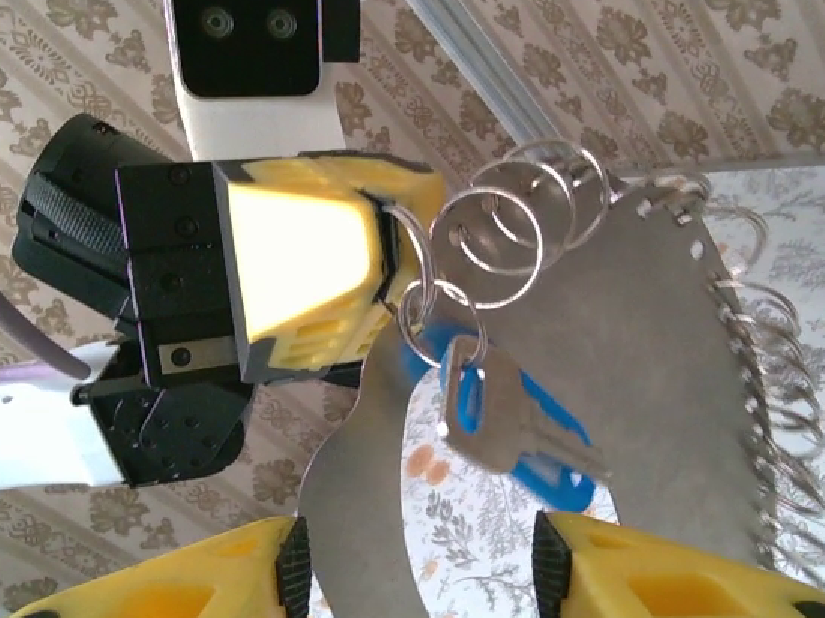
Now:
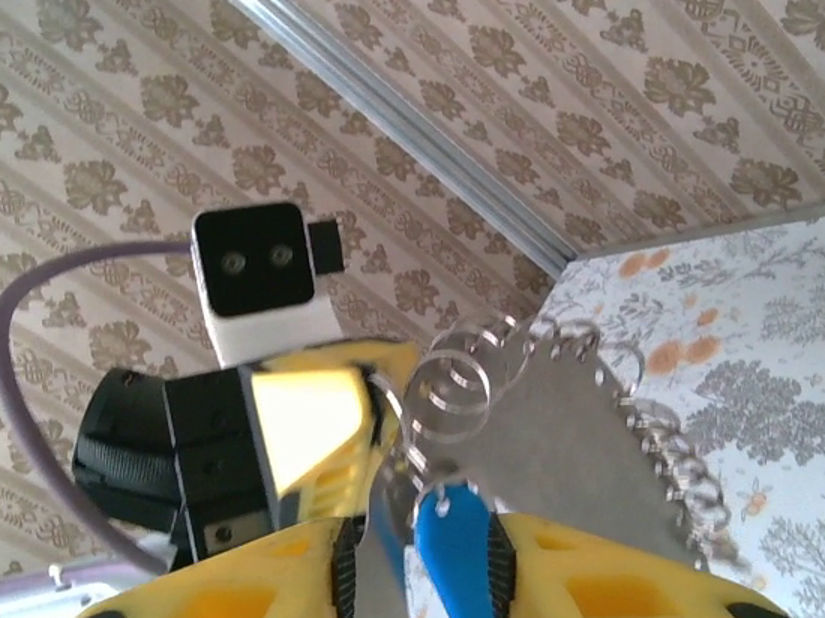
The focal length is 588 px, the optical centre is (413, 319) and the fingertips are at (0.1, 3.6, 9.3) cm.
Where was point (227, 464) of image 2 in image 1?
[191, 281]
